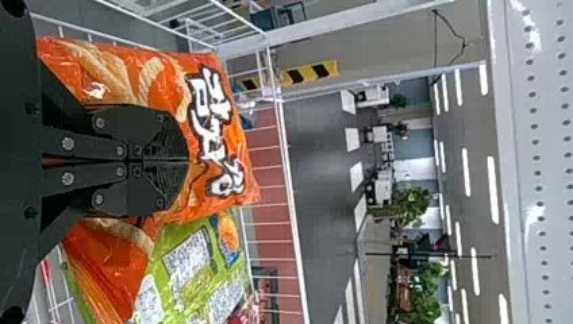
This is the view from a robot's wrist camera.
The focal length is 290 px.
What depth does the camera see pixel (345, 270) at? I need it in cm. 565.5 centimeters.
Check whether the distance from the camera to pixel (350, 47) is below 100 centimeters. No.
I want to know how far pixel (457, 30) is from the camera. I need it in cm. 171.1 centimeters.
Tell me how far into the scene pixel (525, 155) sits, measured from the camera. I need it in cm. 29.9 centimeters.
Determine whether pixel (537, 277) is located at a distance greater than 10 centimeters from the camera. Yes.
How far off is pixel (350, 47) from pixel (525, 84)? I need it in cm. 179.9 centimeters.
